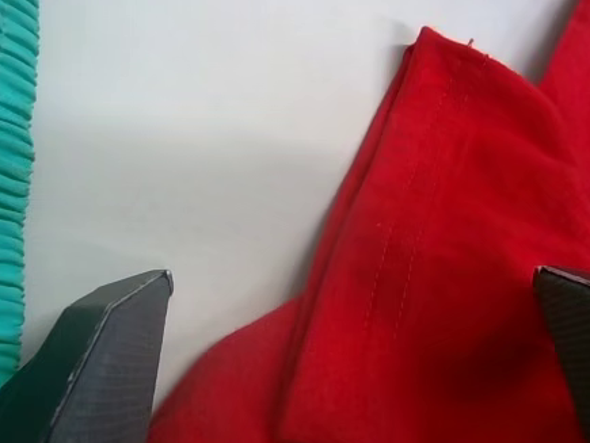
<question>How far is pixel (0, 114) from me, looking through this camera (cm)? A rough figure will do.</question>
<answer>8 centimetres.</answer>
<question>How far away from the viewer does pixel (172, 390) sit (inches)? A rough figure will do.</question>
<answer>4 inches.</answer>
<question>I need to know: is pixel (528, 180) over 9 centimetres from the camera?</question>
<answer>Yes.</answer>
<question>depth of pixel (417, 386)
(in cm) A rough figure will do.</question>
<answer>10 centimetres.</answer>
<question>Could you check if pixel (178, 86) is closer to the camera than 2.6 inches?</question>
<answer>No.</answer>
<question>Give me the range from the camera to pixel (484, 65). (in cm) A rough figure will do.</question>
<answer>12 centimetres.</answer>
